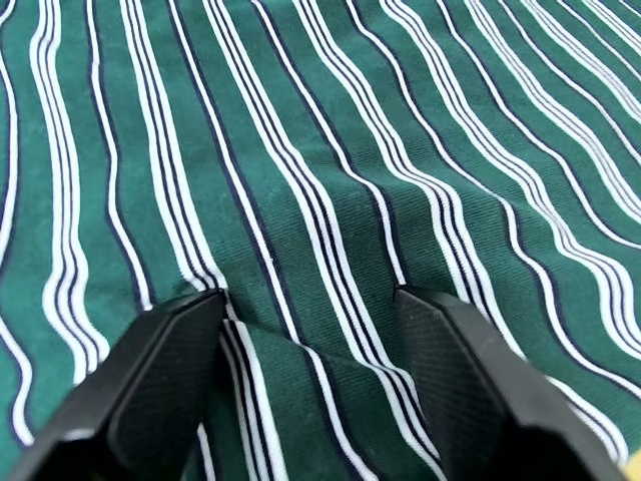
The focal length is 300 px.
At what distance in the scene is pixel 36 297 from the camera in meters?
0.09

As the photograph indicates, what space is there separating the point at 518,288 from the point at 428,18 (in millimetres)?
137

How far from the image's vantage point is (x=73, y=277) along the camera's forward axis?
0.323ft

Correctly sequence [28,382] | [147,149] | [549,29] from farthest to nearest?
[549,29] → [147,149] → [28,382]

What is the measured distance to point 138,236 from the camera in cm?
10.6

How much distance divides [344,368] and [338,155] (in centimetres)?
7.8

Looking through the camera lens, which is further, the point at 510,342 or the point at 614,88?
the point at 614,88

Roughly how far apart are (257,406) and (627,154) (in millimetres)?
176

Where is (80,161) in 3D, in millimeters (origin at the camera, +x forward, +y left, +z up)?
(111, 88, 36)

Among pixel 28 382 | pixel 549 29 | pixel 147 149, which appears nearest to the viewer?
pixel 28 382

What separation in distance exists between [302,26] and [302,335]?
13.9 cm

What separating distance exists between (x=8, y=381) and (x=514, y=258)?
0.16m

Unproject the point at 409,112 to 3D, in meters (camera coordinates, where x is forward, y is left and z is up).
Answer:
(0.128, -0.037, 0.062)

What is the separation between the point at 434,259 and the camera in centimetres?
10.4

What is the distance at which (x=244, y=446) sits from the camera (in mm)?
82

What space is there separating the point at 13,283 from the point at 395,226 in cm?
12.5

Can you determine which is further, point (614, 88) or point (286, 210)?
point (614, 88)

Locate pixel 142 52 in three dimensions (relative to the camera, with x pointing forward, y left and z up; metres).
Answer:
(0.129, 0.076, 0.089)

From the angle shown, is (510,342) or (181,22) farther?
(181,22)

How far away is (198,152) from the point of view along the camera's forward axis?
4.54 inches

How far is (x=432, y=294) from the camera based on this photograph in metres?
0.08

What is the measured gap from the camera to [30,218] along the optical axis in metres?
0.10

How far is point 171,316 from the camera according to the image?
0.233ft
